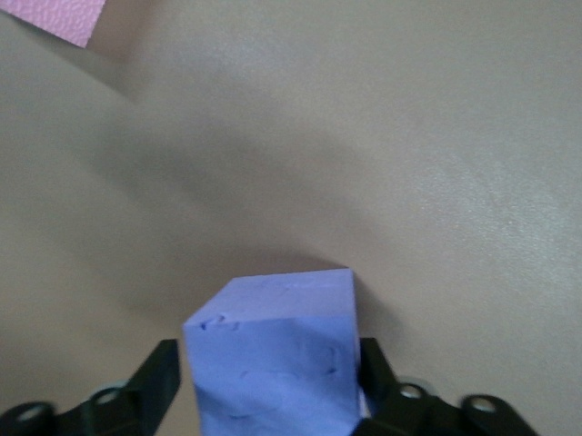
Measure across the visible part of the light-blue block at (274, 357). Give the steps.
Physical size ≈ 5.8 cm
Opposite edges: (190, 365), (358, 351)
Apparent size = sqrt((358 - 190)^2 + (365 - 351)^2) = 169 px
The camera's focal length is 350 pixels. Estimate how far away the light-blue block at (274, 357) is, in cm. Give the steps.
Distance = focal length * physical size / apparent size = 350 * 5.8 / 169 = 12.0 cm
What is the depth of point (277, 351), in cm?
11.7
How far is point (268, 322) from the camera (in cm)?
11.6
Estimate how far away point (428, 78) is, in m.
0.15
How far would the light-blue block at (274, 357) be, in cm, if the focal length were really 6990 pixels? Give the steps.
Distance = focal length * physical size / apparent size = 6990 * 5.8 / 169 = 239.9 cm
